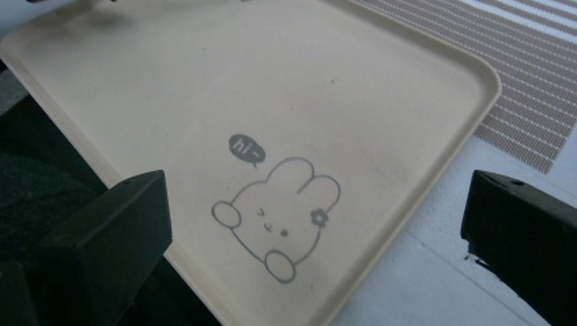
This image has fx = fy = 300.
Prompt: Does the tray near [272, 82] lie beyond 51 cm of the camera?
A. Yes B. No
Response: B

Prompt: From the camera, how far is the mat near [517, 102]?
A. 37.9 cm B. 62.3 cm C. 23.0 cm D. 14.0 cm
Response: C

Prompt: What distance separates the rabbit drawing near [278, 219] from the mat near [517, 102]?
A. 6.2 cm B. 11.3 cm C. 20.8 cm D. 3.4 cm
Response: C

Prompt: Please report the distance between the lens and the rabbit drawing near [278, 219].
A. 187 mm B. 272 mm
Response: A

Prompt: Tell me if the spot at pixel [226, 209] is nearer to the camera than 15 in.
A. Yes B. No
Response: A

